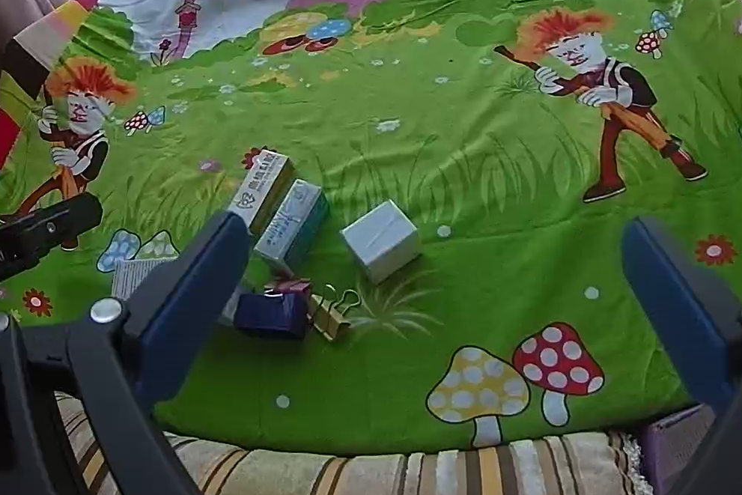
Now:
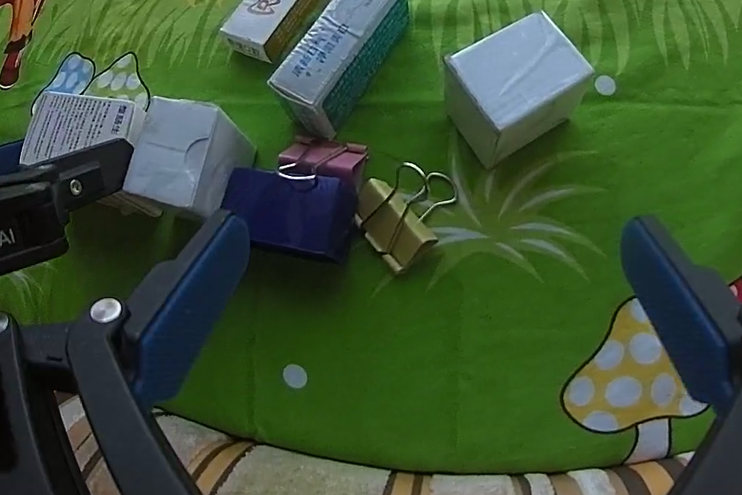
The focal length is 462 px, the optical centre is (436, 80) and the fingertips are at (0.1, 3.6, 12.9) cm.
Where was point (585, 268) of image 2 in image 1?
[433, 332]
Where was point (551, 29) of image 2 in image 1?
[394, 210]
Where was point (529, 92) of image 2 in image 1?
[381, 245]
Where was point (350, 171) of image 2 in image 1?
[301, 290]
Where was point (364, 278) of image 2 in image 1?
[315, 346]
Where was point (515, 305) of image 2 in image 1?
[395, 354]
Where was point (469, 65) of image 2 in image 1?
[351, 234]
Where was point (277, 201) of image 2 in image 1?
[264, 307]
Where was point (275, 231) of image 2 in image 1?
[264, 323]
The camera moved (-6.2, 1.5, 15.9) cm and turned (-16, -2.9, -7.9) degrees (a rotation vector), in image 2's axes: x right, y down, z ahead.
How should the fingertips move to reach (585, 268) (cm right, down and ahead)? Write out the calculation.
In image 1: (433, 332)
Lens distortion: too large to triangulate
Estimated depth ≈ 15.9 cm
Right of the camera ≈ 5.7 cm
Down from the camera ≈ 7.2 cm
Offset = (right, down, depth) - fingertips = (5.7, 7.2, 15.9) - (0.1, 3.6, 12.9) = (5.6, 3.6, 3.0) cm
Would closing now pinch that exact spot? no
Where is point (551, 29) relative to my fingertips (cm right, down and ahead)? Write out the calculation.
In image 1: (394, 210)
Lens distortion: small
Without the rotation = (394, 210) rotated by (16, 2.9, 7.9) degrees = (411, 73)
Disparity in x = 411 - 551 = -140 px
Pixels from centre = 411 - 436 = -25 px
Depth = (focal length * move right - pixels from centre * move ahead) / disparity = (462 * (-6.2) - (-25) * 15.9) / (-140) = (-2864.4 - (-397.5)) / (-140) = -2466.9 / (-140) = 17.6 cm
Right of the camera = (x - centre x) * depth / focal length = (551 - 436) * 17.6 / 462 = 4.4 cm
Down from the camera = (y - centre y) * depth / focal length = (29 - 80) * 17.6 / 462 = -1.9 cm
Offset = (right, down, depth) - fingertips = (4.4, -1.9, 17.6) - (0.1, 3.6, 12.9) = (4.3, -5.5, 4.7) cm
Would closing now pinch that exact spot? no
